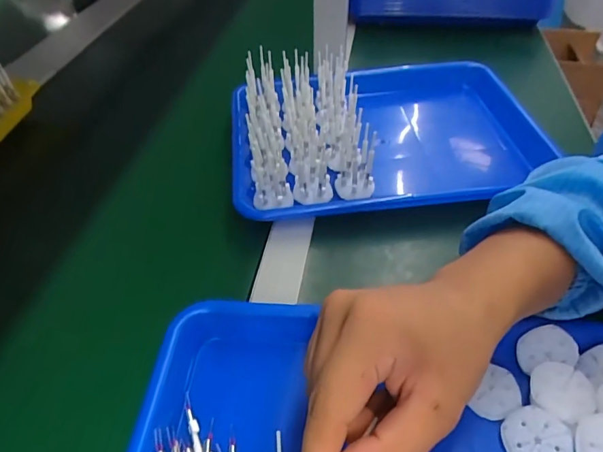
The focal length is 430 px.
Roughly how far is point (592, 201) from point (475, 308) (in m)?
0.137

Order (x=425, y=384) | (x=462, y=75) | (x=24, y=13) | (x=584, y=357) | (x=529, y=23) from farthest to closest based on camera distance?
(x=24, y=13), (x=529, y=23), (x=462, y=75), (x=584, y=357), (x=425, y=384)

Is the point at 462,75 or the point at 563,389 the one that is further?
the point at 462,75

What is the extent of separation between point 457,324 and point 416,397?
4.7 centimetres

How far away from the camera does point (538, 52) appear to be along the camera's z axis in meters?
0.755

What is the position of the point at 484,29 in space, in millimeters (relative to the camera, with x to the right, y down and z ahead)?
(300, -322, 713)

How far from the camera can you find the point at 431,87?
0.572m

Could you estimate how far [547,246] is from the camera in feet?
0.898

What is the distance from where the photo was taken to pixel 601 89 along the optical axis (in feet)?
3.859

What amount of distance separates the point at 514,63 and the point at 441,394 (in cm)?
72.9

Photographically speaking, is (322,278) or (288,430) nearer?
(288,430)

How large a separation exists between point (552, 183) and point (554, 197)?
0.140ft

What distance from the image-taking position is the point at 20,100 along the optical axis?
1.801 ft

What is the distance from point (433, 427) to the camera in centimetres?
19.8

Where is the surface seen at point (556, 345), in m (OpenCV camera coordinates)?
(0.175, 0.082, 0.298)

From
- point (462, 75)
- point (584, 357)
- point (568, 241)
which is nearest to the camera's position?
point (568, 241)

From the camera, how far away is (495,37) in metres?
0.719

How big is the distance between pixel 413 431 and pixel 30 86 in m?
0.607

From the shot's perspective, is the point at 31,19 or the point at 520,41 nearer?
the point at 520,41

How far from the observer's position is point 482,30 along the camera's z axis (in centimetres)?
71.6

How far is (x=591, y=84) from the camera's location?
45.47 inches

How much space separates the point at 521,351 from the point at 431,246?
126 millimetres

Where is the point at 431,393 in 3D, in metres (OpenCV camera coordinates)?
(0.061, 0.079, 0.205)
